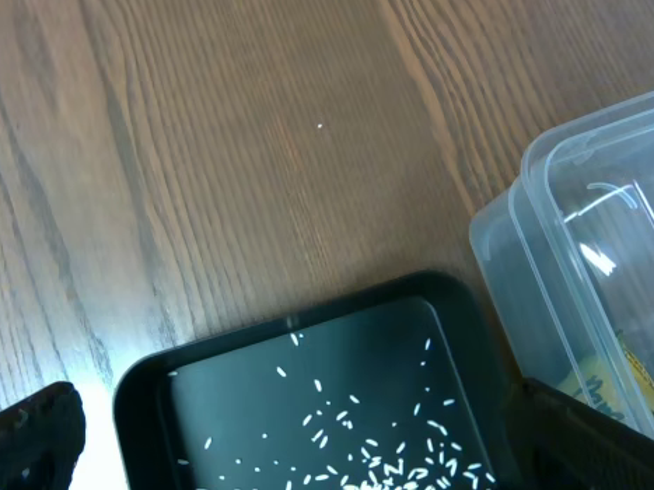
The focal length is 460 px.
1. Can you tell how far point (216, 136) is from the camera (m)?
0.283 meters
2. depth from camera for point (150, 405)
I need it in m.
0.245 meters
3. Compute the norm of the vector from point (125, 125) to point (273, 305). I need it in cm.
14.9 centimeters
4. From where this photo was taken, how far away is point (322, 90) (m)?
0.294 meters
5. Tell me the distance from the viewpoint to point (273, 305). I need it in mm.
266 millimeters
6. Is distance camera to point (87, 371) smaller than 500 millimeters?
yes
